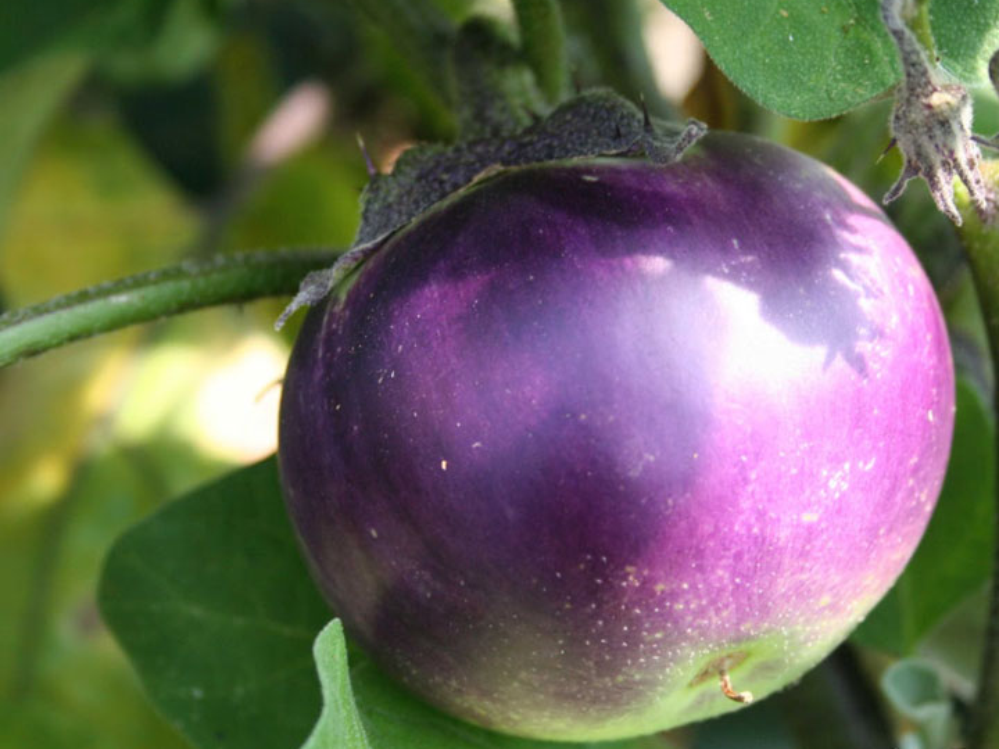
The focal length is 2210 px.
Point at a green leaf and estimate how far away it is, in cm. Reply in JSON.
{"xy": [945, 540], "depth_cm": 40.3}
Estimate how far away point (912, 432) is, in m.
0.31
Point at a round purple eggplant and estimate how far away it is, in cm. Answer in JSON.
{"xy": [619, 438], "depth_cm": 29.4}
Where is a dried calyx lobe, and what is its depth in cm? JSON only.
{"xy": [493, 143], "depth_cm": 33.4}
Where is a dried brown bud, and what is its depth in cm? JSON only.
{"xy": [928, 118], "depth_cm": 29.8}
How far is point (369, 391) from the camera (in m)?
0.31
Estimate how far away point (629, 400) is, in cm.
29.4
